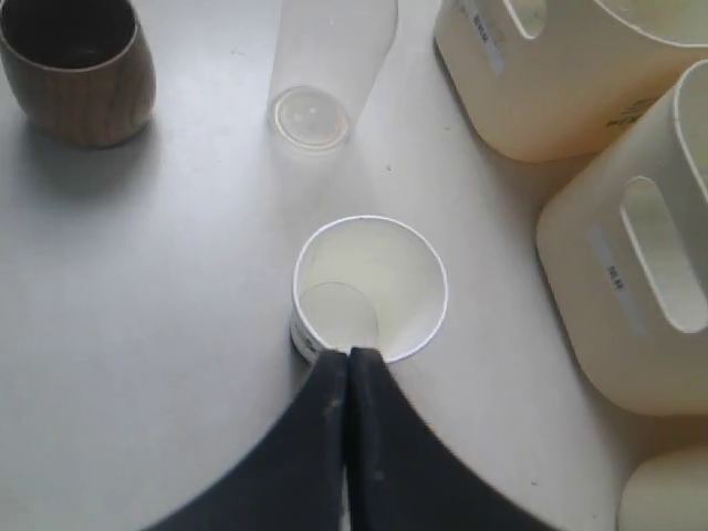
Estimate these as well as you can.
the paper cup at (x=370, y=290) z distance from camera (millimeters) ... 327
farther of the point at (x=308, y=139) and the point at (x=397, y=239) ... point at (x=308, y=139)
distance to the point at (x=511, y=166) minus distance to the point at (x=646, y=366) (millimeters) ... 108
depth at the point at (x=219, y=104) (millimeters) ... 367
range the point at (x=77, y=310) to the paper cup at (x=370, y=290) (millimeters) ... 161
the point at (x=198, y=356) camera depth (millimeters) ... 300
